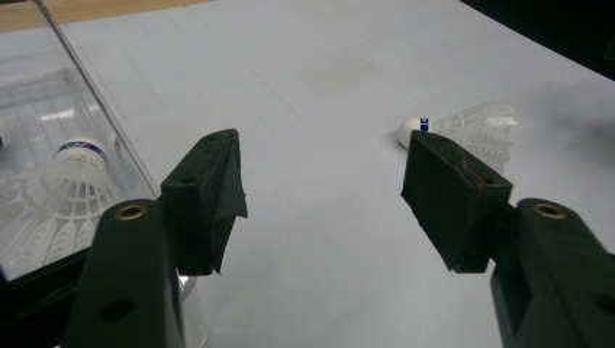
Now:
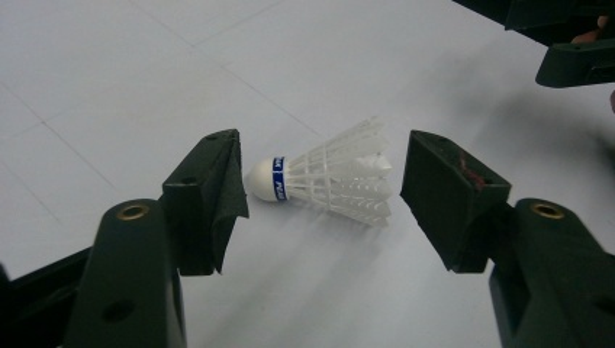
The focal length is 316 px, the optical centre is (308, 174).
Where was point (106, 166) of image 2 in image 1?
[298, 108]
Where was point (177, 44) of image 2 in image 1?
[337, 45]
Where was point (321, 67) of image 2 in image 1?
[440, 76]
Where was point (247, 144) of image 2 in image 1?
[389, 114]
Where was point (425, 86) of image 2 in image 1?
[523, 102]
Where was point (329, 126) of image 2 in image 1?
[448, 115]
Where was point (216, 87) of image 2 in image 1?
[366, 76]
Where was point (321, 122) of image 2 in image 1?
[442, 111]
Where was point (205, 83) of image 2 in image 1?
[357, 72]
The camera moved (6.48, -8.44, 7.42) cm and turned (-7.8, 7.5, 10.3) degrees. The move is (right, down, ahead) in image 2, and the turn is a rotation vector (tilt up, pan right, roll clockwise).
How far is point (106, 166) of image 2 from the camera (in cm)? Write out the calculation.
Same point in image 1: (298, 108)
Lens distortion: small
Corrected for the turn = (298, 108) rotated by (7.8, -7.5, -10.3) degrees = (239, 67)
Disparity in x = 239 - 106 = 133 px
Pixels from centre = 239 - 308 = -69 px
Depth = (focal length * move right - pixels from centre * move ahead) / disparity = (316 * 6.48 - (-69) * 7.42) / 133 = (2047.68 - (-511.98)) / 133 = 2559.66 / 133 = 19.2 cm
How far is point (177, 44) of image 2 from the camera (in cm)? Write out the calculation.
Same point in image 1: (337, 45)
Lens distortion: small
Corrected for the turn = (337, 45) rotated by (7.8, -7.5, -10.3) degrees = (267, -8)
Disparity in x = 267 - 177 = 90 px
Pixels from centre = 267 - 308 = -41 px
Depth = (focal length * move right - pixels from centre * move ahead) / disparity = (316 * 6.48 - (-41) * 7.42) / 90 = (2047.68 - (-304.22)) / 90 = 2351.9 / 90 = 26.1 cm
